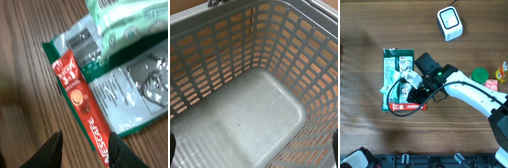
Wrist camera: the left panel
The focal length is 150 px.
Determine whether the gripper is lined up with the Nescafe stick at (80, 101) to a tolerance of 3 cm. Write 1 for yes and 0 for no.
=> 1
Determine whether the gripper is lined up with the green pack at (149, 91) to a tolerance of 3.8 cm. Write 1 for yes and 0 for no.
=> 0
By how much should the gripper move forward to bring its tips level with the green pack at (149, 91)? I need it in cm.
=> 4.8 cm
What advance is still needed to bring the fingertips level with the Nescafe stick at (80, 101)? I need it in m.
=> 0.063 m
